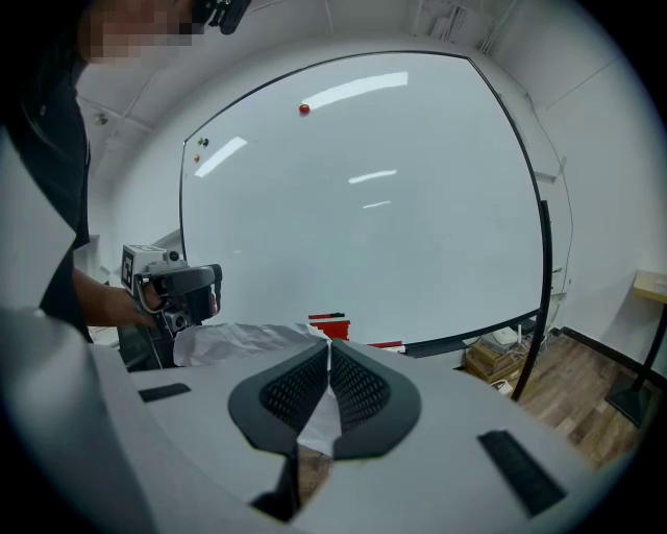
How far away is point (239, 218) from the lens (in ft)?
1.339

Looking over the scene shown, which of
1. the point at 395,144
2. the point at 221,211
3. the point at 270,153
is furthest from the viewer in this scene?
the point at 221,211

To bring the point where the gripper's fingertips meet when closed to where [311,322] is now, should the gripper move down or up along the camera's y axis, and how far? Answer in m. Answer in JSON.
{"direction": "down", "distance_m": 0.102}

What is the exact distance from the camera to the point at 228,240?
1.396 feet

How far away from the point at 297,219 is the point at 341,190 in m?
0.126

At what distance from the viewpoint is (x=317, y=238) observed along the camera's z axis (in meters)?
0.370

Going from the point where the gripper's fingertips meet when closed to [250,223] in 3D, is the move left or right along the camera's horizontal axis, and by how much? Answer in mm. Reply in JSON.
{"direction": "left", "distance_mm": 224}

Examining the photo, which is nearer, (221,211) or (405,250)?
(405,250)

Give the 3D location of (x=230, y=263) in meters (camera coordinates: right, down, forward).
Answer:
(-0.315, -0.004, 0.434)

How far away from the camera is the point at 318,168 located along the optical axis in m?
0.346

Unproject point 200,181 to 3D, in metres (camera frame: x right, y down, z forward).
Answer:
(-0.478, -0.297, 0.427)

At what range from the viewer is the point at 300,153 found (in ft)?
1.145

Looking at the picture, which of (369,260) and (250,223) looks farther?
(250,223)

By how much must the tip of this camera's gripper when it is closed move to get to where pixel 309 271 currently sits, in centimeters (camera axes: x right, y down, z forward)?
(-5.4, -3.5, 27.9)

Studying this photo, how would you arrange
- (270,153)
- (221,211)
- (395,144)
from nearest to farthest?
(395,144), (270,153), (221,211)

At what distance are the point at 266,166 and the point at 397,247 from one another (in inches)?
15.84

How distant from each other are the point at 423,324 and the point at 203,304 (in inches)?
17.83

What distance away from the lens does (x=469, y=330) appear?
318mm

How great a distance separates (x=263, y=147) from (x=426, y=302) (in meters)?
0.600

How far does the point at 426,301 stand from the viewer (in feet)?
1.109

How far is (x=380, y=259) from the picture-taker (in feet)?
1.139

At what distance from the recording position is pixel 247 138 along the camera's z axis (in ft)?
1.218

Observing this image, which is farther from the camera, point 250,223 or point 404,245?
point 250,223

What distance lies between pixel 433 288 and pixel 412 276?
60 millimetres

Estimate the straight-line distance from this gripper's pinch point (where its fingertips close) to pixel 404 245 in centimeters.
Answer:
29.6

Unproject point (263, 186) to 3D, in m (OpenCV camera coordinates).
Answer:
(-0.191, -0.213, 0.381)

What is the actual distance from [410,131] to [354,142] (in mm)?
139
